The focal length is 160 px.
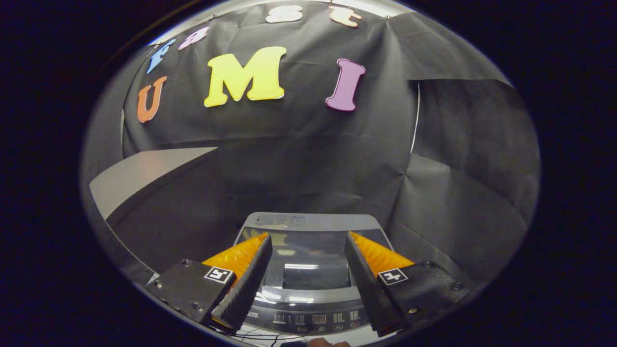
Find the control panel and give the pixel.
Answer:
(313, 319)

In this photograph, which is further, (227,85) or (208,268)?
(227,85)

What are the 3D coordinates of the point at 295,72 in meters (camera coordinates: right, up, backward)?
(-0.051, 0.349, -0.354)

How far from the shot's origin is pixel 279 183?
0.557m

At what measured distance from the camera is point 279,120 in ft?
1.441

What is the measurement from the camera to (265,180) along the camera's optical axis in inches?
21.35

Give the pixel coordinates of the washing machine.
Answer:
[308,289]

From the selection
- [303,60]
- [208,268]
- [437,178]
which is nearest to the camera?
[208,268]

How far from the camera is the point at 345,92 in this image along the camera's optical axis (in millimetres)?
409

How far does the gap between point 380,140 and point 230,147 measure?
0.522 m

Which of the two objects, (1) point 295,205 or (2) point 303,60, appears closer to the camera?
(2) point 303,60

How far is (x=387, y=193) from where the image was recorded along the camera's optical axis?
0.578m

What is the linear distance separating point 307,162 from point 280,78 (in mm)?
330

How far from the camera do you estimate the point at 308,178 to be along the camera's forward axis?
0.557 m

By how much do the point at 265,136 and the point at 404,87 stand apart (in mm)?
545

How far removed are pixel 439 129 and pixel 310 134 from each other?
0.472m

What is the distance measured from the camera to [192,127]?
39.5 centimetres

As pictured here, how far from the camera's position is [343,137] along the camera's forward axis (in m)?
0.497

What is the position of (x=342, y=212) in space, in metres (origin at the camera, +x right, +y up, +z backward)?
(0.124, -0.176, -0.630)
